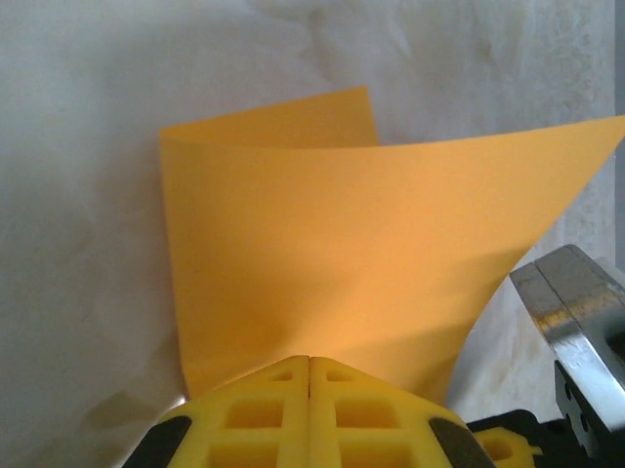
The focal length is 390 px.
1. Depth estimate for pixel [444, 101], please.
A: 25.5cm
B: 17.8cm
B: 17.8cm
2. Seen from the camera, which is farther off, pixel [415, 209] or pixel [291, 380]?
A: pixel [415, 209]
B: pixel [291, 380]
A: pixel [415, 209]
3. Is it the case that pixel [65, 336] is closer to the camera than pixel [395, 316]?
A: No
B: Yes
B: Yes
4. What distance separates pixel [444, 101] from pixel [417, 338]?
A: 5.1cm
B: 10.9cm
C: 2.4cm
B: 10.9cm
